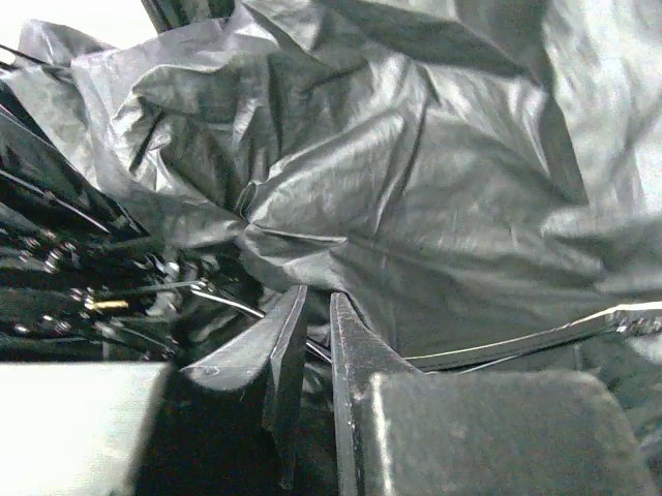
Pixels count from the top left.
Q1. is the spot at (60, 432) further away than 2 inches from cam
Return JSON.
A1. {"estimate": false}

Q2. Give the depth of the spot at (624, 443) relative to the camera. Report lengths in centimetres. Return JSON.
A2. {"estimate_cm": 3}

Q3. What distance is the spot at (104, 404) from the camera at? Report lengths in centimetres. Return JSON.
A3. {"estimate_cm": 3}

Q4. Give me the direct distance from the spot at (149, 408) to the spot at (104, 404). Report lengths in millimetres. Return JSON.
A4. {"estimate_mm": 4}

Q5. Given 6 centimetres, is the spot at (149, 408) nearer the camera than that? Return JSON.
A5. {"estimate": true}

